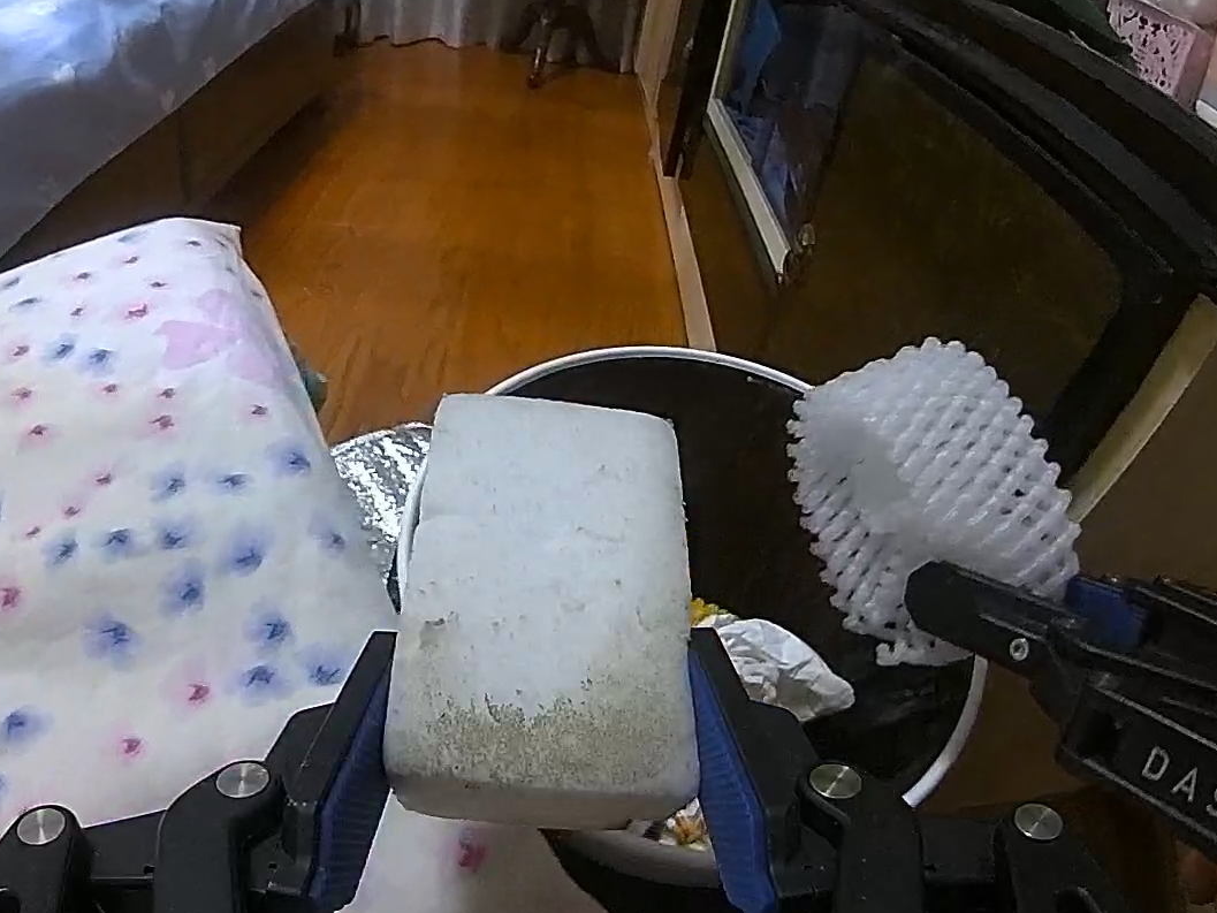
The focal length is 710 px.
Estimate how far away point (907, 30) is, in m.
0.36
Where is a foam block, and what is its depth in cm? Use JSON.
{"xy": [542, 701], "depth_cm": 9.9}
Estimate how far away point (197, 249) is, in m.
0.27
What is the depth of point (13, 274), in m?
0.25
